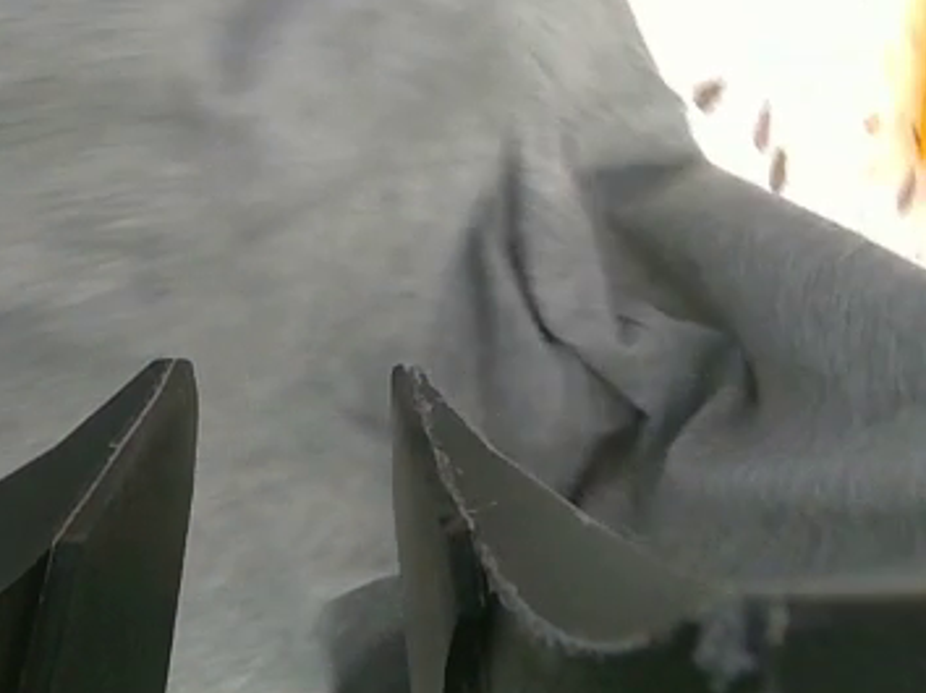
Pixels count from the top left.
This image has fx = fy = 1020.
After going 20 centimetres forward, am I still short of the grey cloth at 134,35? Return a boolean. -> false
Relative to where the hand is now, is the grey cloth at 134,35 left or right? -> left
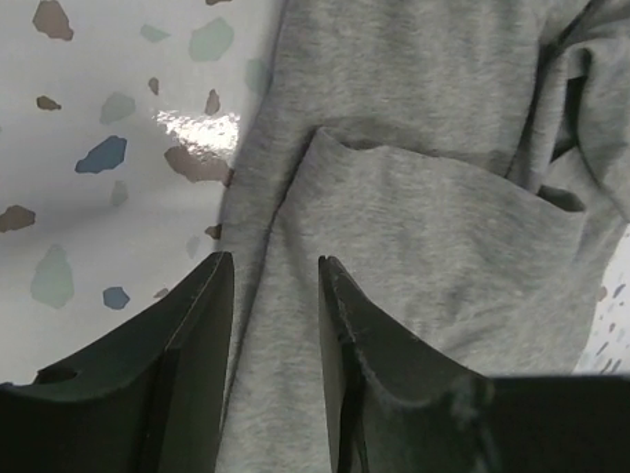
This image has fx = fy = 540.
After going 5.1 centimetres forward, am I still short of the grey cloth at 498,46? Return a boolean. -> true
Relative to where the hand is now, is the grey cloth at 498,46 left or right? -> right
